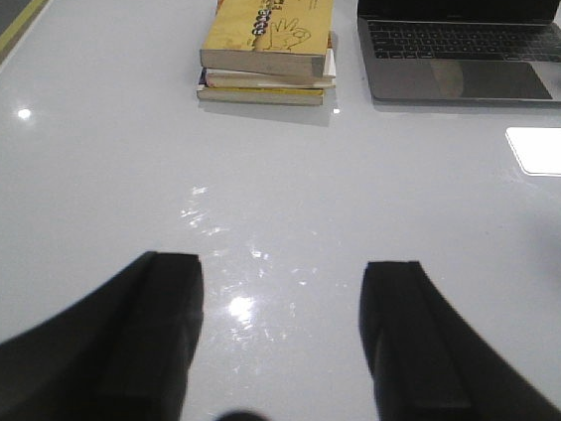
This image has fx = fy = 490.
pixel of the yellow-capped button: not in view
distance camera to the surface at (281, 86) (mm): 575
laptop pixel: (462, 45)
